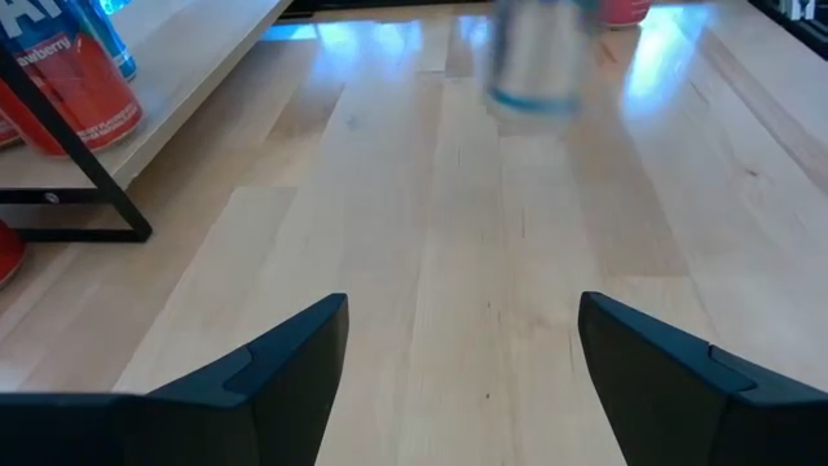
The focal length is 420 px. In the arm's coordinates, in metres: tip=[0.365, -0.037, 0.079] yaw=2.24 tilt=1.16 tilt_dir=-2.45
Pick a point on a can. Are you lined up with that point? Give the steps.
Can: pixel (47, 38)
Where the gripper would land if it went straight down: (456, 440)
Error right in the picture ≈ -0.197 m
Error up in the picture ≈ 0.157 m
Picture right, in the arm's axes = (cos(yaw), sin(yaw)) = (cos(2.24), sin(2.24)) = (-0.620, 0.784)
Picture up, in the arm's axes = (-sin(yaw), cos(yaw)) = (-0.784, -0.620)
Move = error right × picture right + error up × picture up = -0.197 × (-0.620, 0.784) + 0.157 × (-0.784, -0.620) = (-0.001, -0.252) m
Goal = tip + move = (0.365, -0.037) + (-0.001, -0.252) = (0.364, -0.289) m
Length of the move = √((-0.001)² + (-0.252)²) = 0.252 m
Lined up (within 0.02 m)? 0.252 ≥ 0.02, so no
